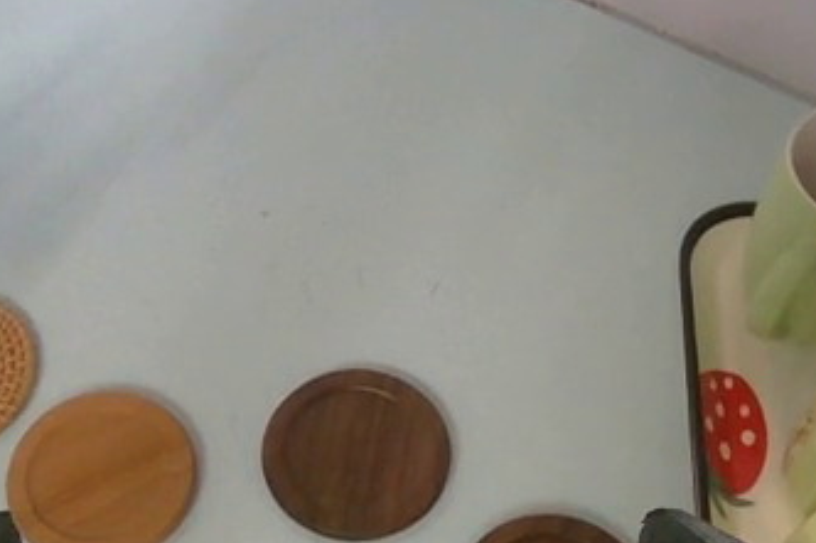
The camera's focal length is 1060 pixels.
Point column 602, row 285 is 0.0 cm above the work surface.
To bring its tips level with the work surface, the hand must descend 32.0 cm.
